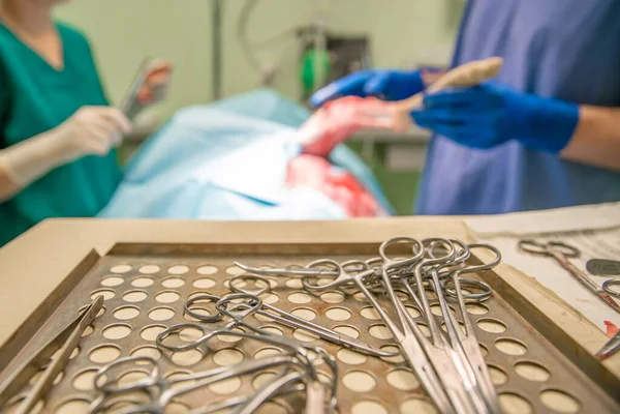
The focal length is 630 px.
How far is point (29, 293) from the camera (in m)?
0.425
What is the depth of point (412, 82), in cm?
95.5
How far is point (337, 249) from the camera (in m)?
0.496
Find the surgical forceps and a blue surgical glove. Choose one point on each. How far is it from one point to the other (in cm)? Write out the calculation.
Surgical forceps: pixel (288, 318), depth ≈ 39.9 cm
Blue surgical glove: pixel (498, 117), depth ≈ 69.1 cm
Difference across the image ≈ 27.8 cm
Depth difference = 69.1 − 39.9 = 29.2 cm
Distance = √(difference across the image² + depth difference²) = √(27.8² + 29.2²) = 40.3 cm
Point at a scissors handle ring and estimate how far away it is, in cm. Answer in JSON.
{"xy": [130, 385], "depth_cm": 33.3}
